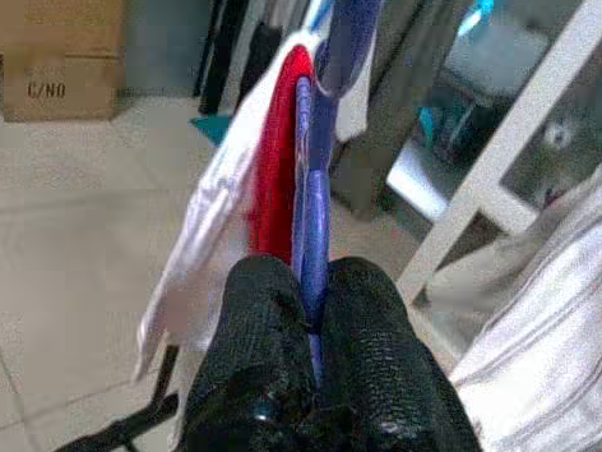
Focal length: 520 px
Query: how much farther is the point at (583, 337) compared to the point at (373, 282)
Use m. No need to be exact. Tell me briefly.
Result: About 0.26 meters.
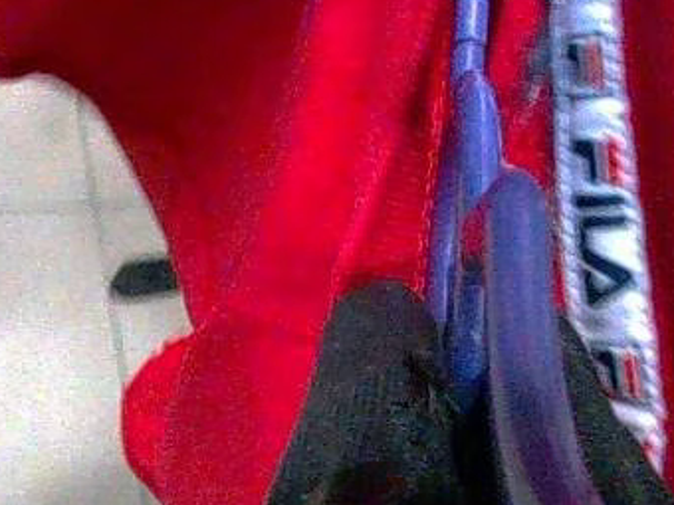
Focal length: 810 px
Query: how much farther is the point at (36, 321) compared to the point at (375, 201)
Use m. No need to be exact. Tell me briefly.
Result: About 0.71 meters.
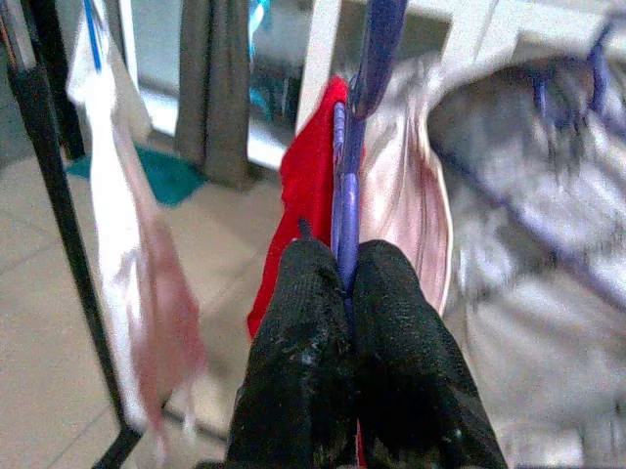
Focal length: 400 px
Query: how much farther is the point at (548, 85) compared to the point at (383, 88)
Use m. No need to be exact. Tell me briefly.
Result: About 0.16 meters.
